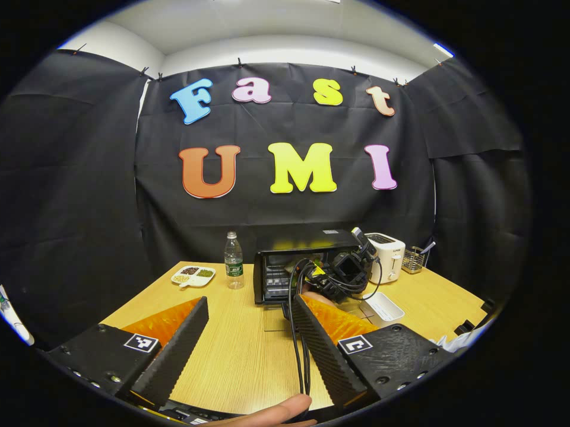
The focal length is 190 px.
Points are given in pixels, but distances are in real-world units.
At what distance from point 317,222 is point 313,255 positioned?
17.99 inches

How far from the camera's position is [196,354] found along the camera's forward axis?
242 millimetres

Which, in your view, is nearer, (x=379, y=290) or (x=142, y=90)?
(x=379, y=290)

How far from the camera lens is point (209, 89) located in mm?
794

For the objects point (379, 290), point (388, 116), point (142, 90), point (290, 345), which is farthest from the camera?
point (388, 116)

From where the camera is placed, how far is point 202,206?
2.712 ft

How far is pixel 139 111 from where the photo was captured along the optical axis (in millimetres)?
658

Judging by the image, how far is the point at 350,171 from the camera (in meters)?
0.929

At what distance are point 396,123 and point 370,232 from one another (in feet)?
2.450

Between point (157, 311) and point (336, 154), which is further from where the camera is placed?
point (336, 154)

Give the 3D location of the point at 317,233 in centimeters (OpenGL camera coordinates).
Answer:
(10.9, -7.6, -62.0)

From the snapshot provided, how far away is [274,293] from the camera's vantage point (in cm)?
47.3

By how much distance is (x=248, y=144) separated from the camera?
34.03 inches

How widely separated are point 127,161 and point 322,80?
1.191 meters

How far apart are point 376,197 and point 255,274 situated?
77.0cm

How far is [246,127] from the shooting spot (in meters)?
0.855

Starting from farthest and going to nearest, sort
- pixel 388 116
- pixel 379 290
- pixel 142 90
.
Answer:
pixel 388 116 → pixel 142 90 → pixel 379 290

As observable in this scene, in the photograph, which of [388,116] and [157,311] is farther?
[388,116]

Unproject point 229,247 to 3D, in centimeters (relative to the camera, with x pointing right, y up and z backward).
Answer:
(-17.0, -11.8, -55.9)

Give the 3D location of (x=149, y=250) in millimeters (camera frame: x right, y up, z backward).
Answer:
(-674, -214, -759)

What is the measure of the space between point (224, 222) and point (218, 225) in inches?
1.24

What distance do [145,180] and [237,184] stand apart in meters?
0.473

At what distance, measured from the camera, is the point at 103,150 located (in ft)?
1.552
